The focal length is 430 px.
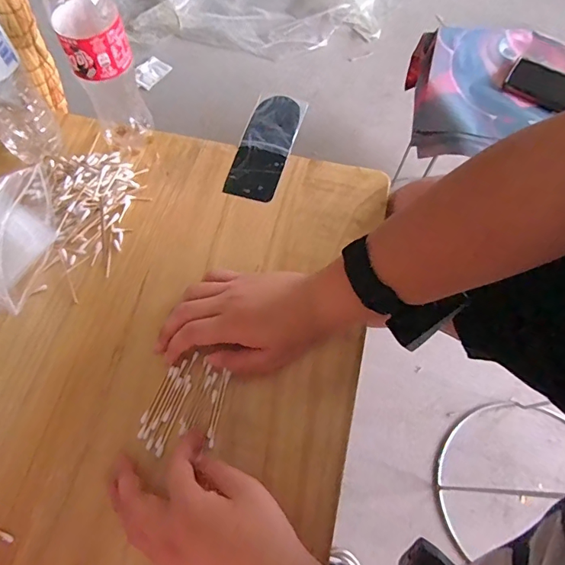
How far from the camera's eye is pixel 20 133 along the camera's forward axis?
1.696 ft

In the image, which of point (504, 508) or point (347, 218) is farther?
point (504, 508)

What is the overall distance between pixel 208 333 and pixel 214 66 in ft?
3.766

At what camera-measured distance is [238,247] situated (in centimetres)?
47.8

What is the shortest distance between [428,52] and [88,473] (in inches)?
29.32

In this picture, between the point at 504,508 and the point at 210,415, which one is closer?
the point at 210,415

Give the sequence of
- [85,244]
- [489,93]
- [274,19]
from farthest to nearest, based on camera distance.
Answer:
[274,19] > [489,93] > [85,244]

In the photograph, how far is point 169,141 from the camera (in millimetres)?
538

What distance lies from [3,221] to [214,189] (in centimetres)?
22.9

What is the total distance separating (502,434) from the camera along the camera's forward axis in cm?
90.5

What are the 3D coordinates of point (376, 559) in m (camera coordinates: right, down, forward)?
(0.169, 0.505, 0.793)

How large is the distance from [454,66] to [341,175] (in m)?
0.338

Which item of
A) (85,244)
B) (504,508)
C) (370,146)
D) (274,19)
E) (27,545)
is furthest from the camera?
(274,19)

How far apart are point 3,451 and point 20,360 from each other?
8.5 centimetres

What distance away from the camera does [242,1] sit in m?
1.365

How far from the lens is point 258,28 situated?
132.9 cm

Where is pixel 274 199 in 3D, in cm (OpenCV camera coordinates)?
(-1.0, -9.7, 50.9)

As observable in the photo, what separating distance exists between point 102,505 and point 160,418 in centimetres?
8.6

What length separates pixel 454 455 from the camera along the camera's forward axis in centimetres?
88.2

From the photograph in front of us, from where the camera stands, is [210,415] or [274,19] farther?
[274,19]

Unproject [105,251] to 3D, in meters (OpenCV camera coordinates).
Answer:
(-0.197, -0.034, 0.468)

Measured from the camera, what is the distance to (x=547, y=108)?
0.685 metres

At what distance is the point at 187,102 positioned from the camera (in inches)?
49.45
